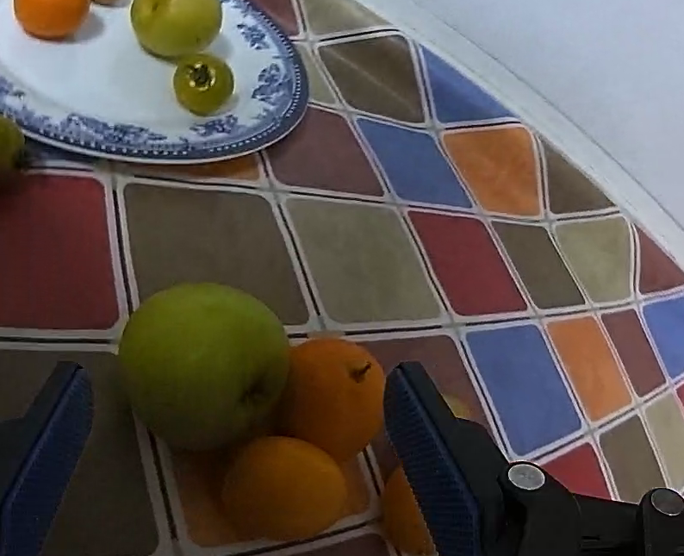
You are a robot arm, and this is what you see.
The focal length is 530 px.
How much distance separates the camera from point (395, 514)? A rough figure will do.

Close to 0.17 meters.

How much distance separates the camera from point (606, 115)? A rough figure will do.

Close to 0.37 meters.

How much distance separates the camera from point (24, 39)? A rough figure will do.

Close to 0.22 meters.

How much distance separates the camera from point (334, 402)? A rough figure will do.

Close to 0.16 meters.

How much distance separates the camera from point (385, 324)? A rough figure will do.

Close to 0.24 meters.

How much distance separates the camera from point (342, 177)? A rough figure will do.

Close to 0.28 meters.

